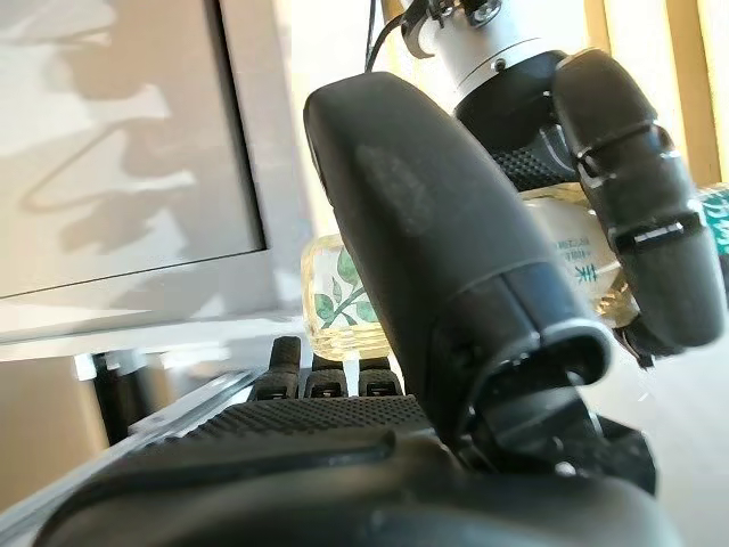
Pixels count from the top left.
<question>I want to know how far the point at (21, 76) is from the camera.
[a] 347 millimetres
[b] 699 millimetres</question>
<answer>a</answer>
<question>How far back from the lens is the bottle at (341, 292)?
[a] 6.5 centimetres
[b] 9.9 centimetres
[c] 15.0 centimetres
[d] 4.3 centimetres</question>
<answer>c</answer>
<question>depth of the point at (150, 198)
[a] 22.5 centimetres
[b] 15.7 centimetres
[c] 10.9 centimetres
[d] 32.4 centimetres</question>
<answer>d</answer>
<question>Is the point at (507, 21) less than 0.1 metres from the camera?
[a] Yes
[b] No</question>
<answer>b</answer>
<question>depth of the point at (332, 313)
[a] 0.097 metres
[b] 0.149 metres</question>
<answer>b</answer>
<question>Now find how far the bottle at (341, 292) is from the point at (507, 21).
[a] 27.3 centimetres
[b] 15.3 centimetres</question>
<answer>b</answer>
